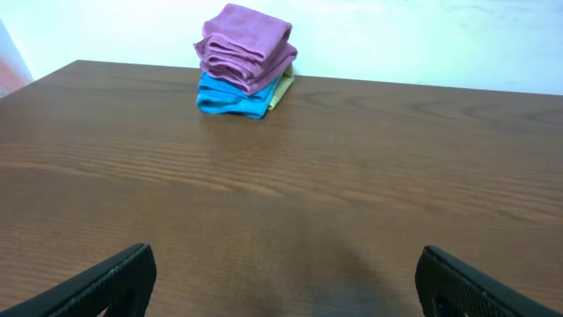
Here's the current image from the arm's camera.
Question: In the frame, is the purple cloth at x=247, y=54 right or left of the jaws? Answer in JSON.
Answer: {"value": "left"}

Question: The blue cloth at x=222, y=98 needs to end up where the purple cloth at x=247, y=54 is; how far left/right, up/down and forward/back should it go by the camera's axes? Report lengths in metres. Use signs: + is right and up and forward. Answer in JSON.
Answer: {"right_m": 0.046, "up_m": 0.052, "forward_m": -0.047}

